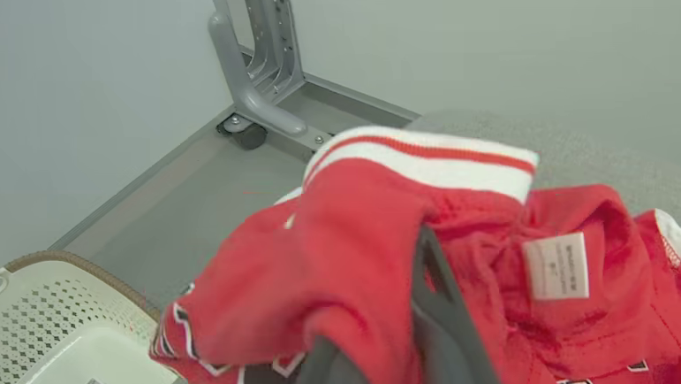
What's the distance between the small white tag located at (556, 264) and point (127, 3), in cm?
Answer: approx. 64.9 cm
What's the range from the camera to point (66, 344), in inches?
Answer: approx. 24.3 in
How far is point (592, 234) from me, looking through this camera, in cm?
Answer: approx. 19.2 cm
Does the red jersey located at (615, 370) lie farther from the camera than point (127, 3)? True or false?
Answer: false
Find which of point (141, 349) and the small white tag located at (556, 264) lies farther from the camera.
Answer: point (141, 349)
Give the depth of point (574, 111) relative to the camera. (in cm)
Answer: approx. 62.2 cm
